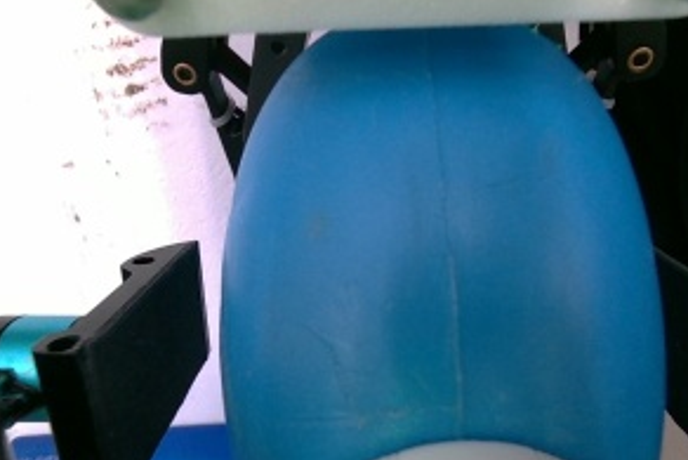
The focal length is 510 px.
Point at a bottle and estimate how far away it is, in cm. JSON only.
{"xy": [439, 293], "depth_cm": 6.0}
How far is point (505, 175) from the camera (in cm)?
6.3
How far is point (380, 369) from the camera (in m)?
0.060
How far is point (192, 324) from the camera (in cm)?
10.7
